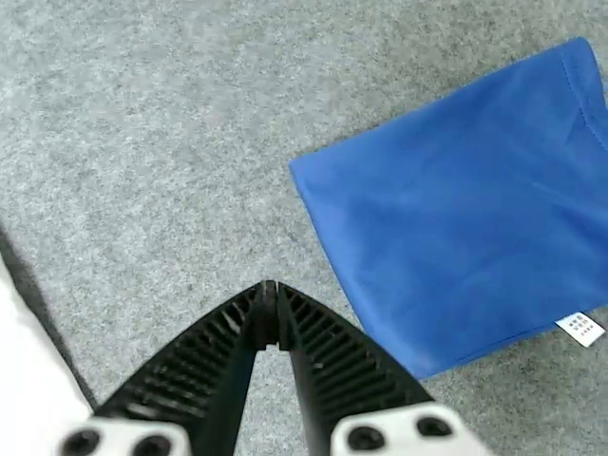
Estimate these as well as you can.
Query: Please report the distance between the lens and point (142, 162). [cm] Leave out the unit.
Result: 31.8
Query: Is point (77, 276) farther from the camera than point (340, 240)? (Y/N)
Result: Y.
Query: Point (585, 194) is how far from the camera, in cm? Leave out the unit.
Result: 25.9
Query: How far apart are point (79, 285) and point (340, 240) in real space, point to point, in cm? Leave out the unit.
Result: 20.0
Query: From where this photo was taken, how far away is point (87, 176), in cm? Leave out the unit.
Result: 32.6
